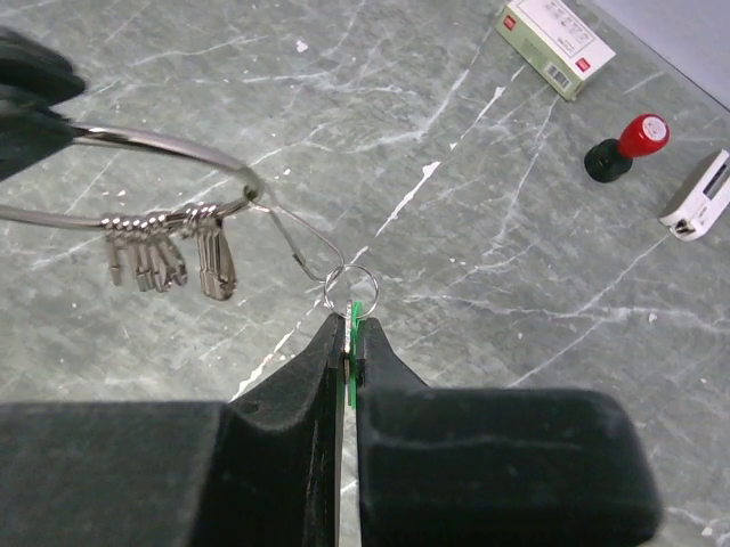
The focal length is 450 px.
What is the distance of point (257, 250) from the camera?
395 millimetres

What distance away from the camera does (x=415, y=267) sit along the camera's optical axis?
413 mm

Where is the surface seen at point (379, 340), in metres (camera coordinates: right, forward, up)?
(0.002, 0.130, -0.020)

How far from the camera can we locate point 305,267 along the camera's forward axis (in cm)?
39.8

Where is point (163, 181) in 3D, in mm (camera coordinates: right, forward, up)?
(-187, 397, 79)

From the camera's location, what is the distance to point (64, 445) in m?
0.033

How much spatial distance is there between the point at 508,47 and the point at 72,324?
49.6 centimetres

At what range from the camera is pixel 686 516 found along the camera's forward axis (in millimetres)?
400

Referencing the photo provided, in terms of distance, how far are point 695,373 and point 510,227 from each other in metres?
0.229

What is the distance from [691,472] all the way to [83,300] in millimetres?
559

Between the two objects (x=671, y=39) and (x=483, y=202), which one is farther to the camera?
(x=671, y=39)

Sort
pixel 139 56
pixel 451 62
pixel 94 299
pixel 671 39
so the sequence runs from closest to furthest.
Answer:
pixel 94 299
pixel 139 56
pixel 451 62
pixel 671 39

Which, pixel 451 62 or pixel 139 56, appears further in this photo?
pixel 451 62

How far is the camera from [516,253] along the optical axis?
0.430 m

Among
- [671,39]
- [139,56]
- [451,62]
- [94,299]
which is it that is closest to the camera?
[94,299]

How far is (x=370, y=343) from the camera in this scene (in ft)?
0.411

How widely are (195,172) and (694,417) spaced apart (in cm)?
51.8

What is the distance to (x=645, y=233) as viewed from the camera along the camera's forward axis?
0.455 m

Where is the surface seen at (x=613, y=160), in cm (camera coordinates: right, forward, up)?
(23.5, 43.6, 10.8)

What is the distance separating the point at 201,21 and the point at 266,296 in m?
0.282

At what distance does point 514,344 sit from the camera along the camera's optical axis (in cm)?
41.1

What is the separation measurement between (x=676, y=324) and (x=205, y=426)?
20.19 inches

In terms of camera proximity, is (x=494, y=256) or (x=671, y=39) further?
(x=671, y=39)
